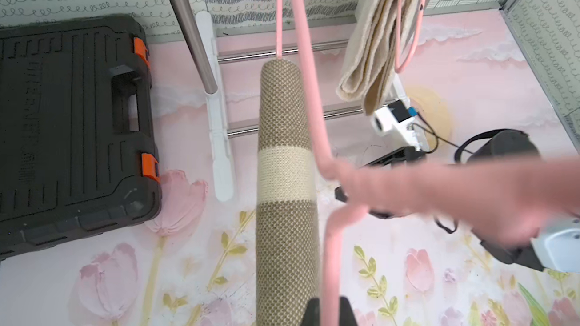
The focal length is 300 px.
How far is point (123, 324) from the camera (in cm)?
44.7
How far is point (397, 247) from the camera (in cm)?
54.0
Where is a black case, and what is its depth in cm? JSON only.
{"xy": [41, 135], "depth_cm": 45.9}
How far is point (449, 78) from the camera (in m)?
0.71
